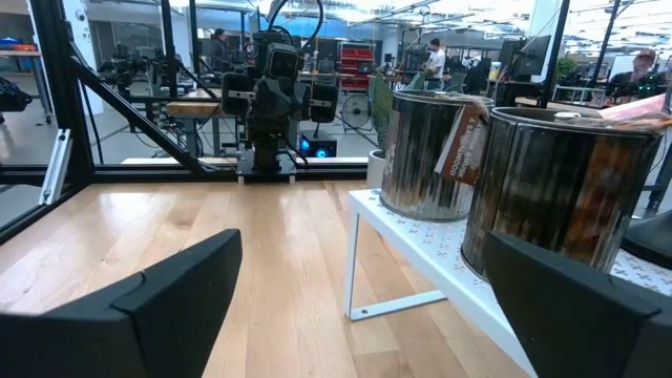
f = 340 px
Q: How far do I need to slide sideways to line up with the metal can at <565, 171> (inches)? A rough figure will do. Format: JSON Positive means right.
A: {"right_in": 4}
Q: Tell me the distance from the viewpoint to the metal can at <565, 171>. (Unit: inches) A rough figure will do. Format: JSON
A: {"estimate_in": 6}
